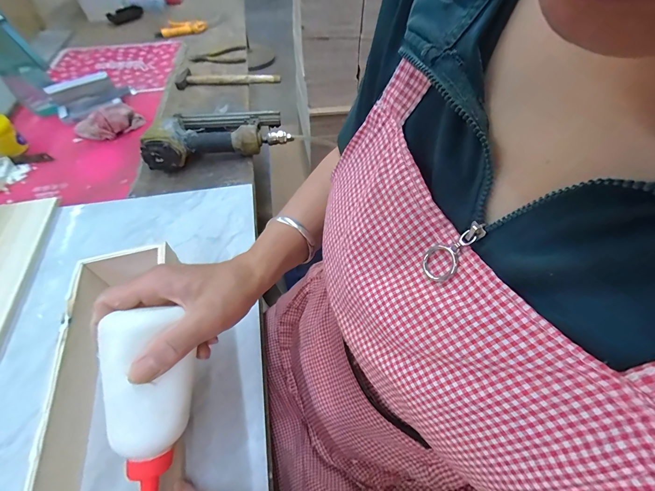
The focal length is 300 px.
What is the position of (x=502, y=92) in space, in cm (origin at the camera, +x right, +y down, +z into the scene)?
(8.4, -7.3, 14.5)

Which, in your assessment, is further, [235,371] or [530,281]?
[235,371]

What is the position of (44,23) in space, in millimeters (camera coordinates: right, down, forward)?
(-867, -681, 929)

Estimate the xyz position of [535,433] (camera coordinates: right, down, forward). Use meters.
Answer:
(0.089, 0.081, 0.130)

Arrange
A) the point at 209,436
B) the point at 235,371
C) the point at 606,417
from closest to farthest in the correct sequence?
the point at 606,417
the point at 209,436
the point at 235,371

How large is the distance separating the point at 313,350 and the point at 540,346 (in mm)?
282

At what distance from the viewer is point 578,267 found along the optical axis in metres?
0.119

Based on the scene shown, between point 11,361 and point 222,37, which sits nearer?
point 11,361

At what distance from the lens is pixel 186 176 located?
542 mm

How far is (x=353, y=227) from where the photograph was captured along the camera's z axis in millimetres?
206

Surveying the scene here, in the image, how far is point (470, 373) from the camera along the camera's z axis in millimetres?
149

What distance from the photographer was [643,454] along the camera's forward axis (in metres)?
0.105

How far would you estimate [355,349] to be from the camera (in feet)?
0.701

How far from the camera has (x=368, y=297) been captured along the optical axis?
19.2 centimetres

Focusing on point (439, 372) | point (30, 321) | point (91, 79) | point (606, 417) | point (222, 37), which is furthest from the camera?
point (222, 37)

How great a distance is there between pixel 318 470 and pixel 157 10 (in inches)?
57.05

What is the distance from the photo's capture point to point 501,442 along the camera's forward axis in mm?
141

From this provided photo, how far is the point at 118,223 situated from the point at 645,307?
56.4 centimetres

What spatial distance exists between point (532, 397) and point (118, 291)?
26.8 cm

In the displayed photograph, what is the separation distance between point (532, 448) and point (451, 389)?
0.124 feet

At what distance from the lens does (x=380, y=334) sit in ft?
0.625

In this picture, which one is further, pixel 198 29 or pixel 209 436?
pixel 198 29

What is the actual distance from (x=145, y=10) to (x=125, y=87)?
547 mm
